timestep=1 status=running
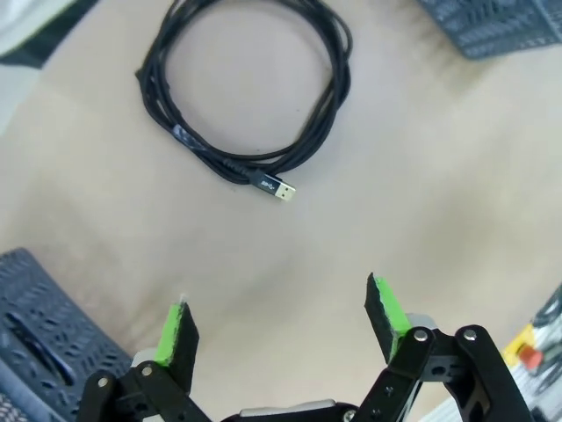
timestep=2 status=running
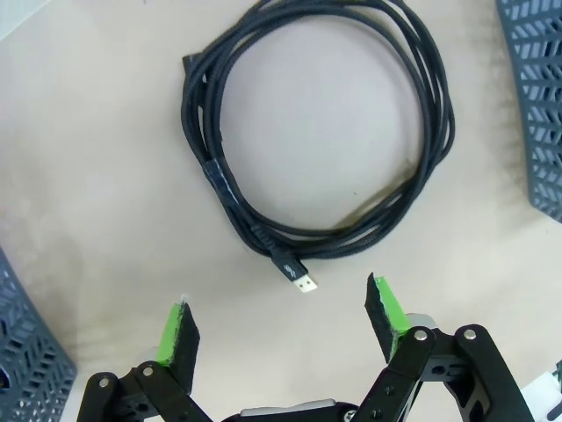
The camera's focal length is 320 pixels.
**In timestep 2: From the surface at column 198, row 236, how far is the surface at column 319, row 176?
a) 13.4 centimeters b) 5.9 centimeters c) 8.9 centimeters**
c

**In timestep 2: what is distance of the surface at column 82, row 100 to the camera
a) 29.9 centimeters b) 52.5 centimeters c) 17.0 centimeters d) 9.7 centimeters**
c

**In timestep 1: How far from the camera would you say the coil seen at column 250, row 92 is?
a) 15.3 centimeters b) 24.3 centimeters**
b

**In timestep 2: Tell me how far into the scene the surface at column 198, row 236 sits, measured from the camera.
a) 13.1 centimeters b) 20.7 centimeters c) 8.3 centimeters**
b

